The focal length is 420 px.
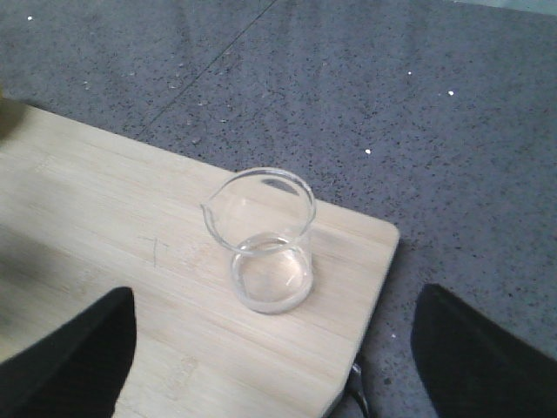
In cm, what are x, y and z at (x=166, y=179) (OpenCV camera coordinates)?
(-7.7, -1.3, 28.3)

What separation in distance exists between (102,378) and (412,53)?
1.267 ft

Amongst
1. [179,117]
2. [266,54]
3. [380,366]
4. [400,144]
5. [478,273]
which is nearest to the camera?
[380,366]

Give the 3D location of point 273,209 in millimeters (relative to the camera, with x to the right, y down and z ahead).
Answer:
(-5, 6, 262)

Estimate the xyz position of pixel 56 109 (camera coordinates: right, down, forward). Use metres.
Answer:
(-0.195, -0.078, 0.371)

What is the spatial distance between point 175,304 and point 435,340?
153 mm

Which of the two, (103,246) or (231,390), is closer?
(231,390)

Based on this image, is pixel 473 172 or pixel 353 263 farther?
pixel 473 172

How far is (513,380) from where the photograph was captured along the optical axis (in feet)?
0.245

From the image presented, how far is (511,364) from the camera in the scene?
0.255 ft

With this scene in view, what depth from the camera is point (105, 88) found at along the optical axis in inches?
15.28

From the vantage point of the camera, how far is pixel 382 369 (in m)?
0.213

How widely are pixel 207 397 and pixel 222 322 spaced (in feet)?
0.116

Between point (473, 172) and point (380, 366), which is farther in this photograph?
point (473, 172)

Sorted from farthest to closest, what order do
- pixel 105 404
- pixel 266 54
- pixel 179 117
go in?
pixel 266 54, pixel 179 117, pixel 105 404

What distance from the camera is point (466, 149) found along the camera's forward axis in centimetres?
31.2

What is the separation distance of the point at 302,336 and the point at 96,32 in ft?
1.333

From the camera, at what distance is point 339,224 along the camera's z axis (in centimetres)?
25.1

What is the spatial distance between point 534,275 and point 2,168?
1.141 ft

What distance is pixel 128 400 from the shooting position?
194mm

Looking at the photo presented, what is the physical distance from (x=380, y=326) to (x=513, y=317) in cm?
7.0

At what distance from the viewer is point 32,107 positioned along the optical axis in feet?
1.124

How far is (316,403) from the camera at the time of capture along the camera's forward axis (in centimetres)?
18.8
